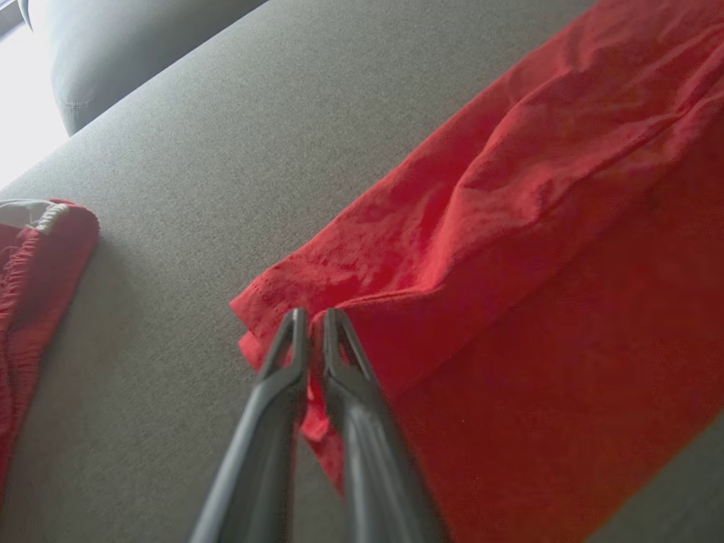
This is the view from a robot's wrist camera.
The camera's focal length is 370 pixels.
(1) For this image, determine the depth of the spot at 659,109. (in cm)
Solution: ~16.5 cm
(2) how far is it the spot at 147,171 to the spot at 326,38
(in cm)
Solution: ~15.7 cm
(3) Please tell me whether the spot at 326,38 or the spot at 345,395 is farther from the camera.
Solution: The spot at 326,38
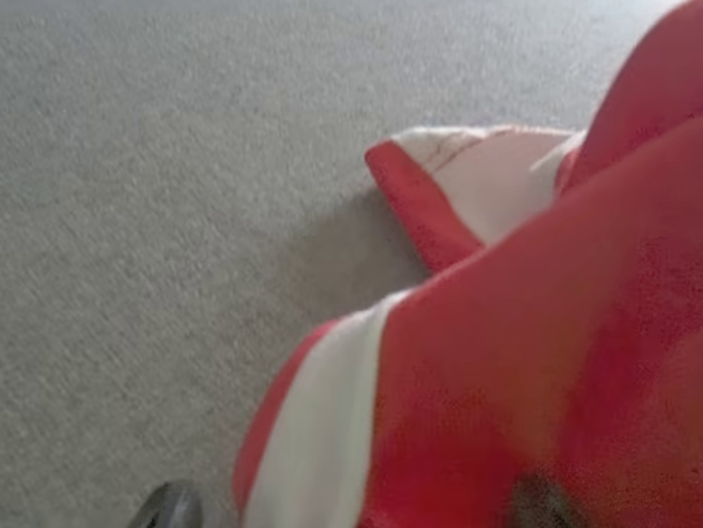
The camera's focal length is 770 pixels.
(4) For this image, determine the depth of the spot at 666,451. (in cm)
Solution: ~8.9 cm
(5) how far is it the spot at 668,291 to the spot at 367,444
(in cm)
Solution: ~4.2 cm
(6) Please tell me whether the spot at 76,525 or the spot at 154,288 is farther from the camera.
Solution: The spot at 154,288
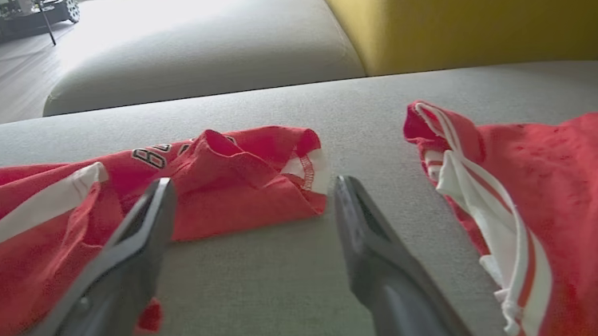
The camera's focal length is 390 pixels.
(7) For this image, determine the depth of the spot at 230,230. (in cm)
Solution: ~25.2 cm
(8) how far is it the spot at 541,322 to the spot at 31,203
(in cm)
Solution: ~25.8 cm
(9) Please tell me whether the spot at 541,322 or the spot at 31,203 is farther from the camera.
Solution: The spot at 31,203
